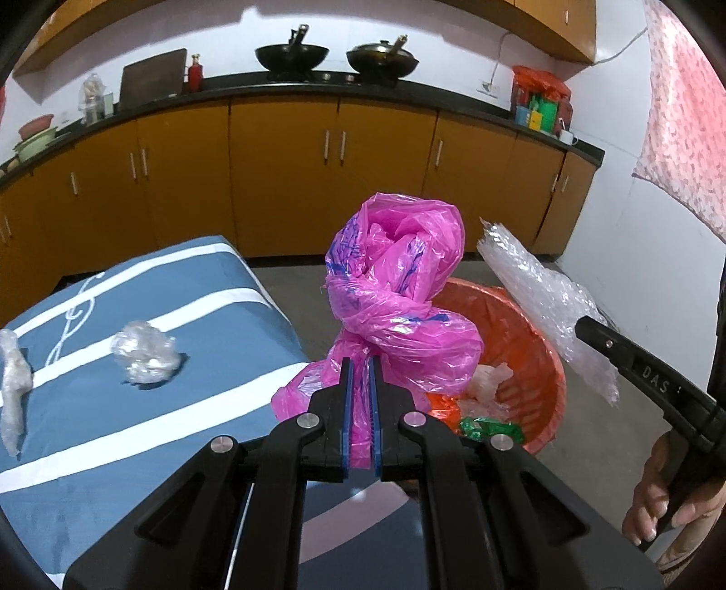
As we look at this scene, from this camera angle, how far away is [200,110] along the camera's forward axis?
26.91 inches

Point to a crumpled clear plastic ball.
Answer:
(144, 352)

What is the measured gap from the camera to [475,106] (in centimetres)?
132.5

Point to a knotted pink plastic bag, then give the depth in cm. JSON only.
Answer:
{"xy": [399, 300], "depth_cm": 11.3}

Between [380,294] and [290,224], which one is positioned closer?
[380,294]

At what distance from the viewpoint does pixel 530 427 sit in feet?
0.835

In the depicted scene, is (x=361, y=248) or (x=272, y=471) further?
(x=361, y=248)

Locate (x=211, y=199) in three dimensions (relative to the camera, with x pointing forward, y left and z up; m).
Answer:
(0.912, 0.575, 0.361)

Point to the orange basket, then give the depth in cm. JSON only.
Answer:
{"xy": [540, 346], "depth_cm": 31.7}

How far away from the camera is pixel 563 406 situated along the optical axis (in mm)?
234

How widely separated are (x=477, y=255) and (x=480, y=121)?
2.389ft

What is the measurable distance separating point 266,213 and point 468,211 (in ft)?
2.902

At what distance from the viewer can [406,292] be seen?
4.64 inches

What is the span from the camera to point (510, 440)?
6.2 centimetres

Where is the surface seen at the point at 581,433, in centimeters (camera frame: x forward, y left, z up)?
(67.6, -78.0, -49.6)

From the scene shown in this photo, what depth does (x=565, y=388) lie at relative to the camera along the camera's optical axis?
0.253 meters

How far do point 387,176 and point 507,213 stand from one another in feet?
2.224

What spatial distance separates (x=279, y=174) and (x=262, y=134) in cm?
16.9

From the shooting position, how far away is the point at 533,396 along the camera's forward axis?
0.297m

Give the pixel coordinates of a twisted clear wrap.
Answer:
(14, 385)

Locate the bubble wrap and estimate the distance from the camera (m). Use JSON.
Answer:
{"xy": [540, 300], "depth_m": 0.175}

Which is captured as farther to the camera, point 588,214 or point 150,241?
point 588,214
